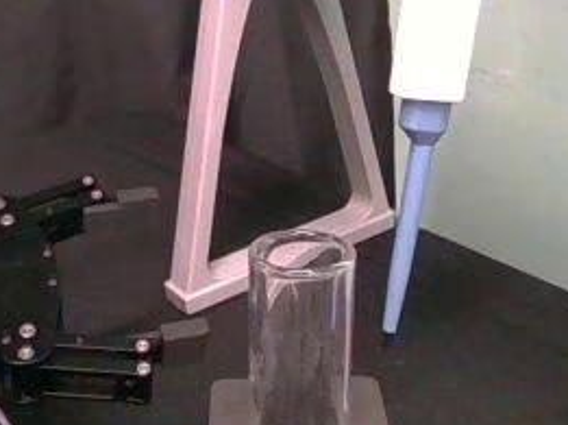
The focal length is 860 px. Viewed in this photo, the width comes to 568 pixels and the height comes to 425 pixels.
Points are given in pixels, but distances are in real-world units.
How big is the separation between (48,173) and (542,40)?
17.91 inches

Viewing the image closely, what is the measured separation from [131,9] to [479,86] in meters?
0.35

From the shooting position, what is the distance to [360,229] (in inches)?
23.09

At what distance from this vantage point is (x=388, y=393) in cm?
44.8

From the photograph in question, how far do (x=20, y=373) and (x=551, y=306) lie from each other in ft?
1.04

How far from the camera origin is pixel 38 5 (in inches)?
29.07

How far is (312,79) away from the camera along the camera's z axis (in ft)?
3.02

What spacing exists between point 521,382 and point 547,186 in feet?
1.43

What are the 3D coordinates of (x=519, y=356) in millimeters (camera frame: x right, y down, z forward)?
(123, 75, 467)

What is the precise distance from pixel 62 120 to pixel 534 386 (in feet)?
1.68

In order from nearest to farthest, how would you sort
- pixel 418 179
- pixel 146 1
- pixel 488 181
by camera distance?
pixel 418 179 → pixel 146 1 → pixel 488 181

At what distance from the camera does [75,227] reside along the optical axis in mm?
377

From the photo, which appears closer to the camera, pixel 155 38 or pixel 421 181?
pixel 421 181

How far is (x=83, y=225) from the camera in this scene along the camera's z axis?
1.242ft

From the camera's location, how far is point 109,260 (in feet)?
1.88

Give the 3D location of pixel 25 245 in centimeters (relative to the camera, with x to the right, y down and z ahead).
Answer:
(-10.4, 1.3, 34.1)

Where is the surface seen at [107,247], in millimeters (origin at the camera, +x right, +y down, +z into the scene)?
(-122, 24, 590)

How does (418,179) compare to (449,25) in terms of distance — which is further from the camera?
(418,179)

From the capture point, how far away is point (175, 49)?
82.4cm

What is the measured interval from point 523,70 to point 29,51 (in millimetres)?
456

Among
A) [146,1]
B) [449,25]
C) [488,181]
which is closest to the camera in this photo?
[449,25]

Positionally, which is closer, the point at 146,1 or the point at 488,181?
the point at 146,1

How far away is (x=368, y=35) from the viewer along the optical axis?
899 millimetres
